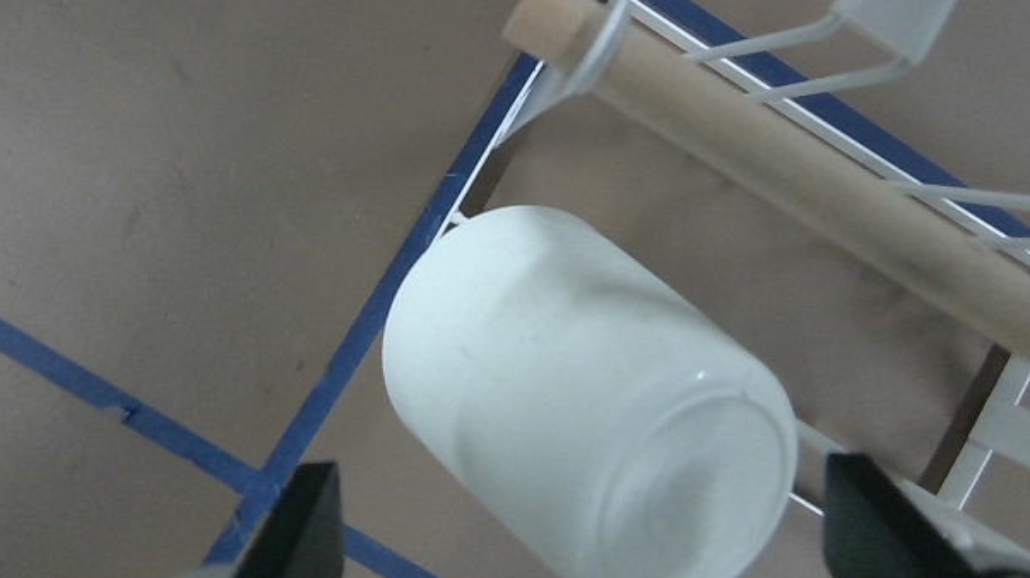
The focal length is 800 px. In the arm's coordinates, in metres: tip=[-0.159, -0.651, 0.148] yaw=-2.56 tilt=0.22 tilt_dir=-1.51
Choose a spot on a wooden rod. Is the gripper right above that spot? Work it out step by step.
Wooden rod: pixel (789, 173)
Spot straight below the gripper: (577, 476)
Error right in the picture ~ 0.033 m
Error up in the picture ~ 0.057 m
Picture right, in the arm's axes = (cos(yaw), sin(yaw)) = (cos(-2.56), sin(-2.56)) = (-0.836, -0.549)
Picture up, in the arm's axes = (-sin(yaw), cos(yaw)) = (0.549, -0.836)
Move = error right * picture right + error up * picture up = 0.033 * (-0.836, -0.549) + 0.057 * (0.549, -0.836) = (0.004, -0.066) m
Goal = tip + move = (-0.159, -0.651) + (0.004, -0.066) = (-0.155, -0.717) m
Length of the move = sqrt(0.004**2 + (-0.066)**2) = 0.066 m
Lined up (within 0.02 m)? 0.066 >= 0.02, so no
